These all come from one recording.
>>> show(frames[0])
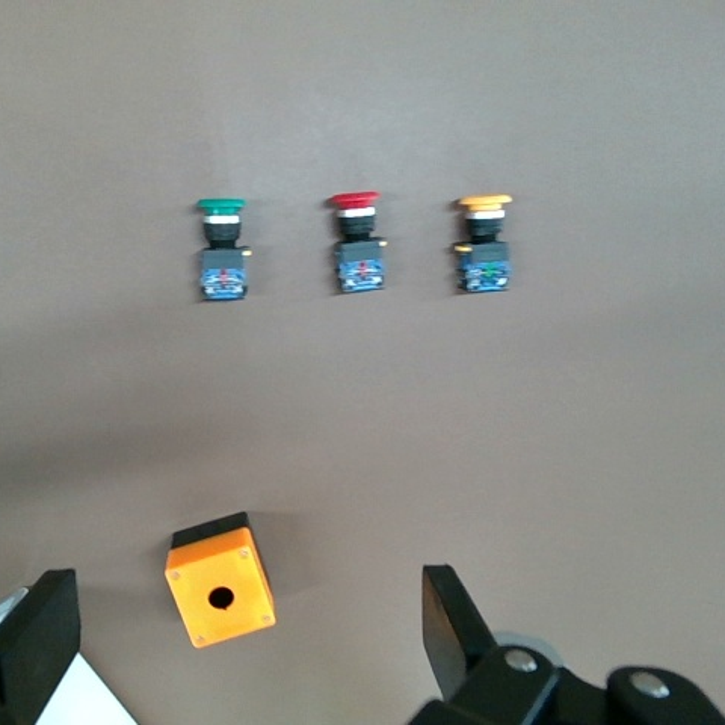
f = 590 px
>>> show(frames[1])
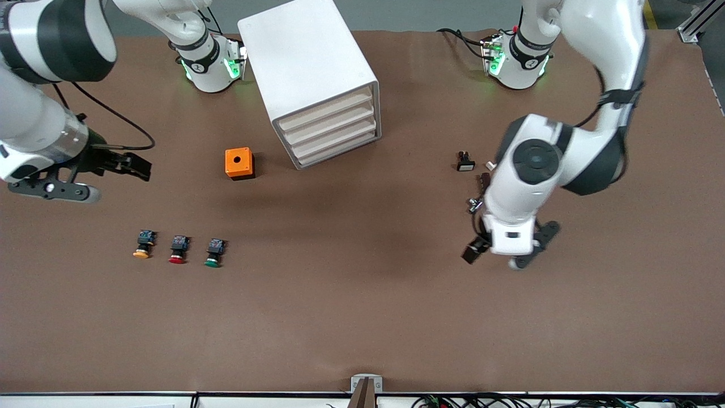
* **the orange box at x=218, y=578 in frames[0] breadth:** 76 mm
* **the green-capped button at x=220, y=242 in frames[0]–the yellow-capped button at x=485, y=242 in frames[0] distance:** 215 mm
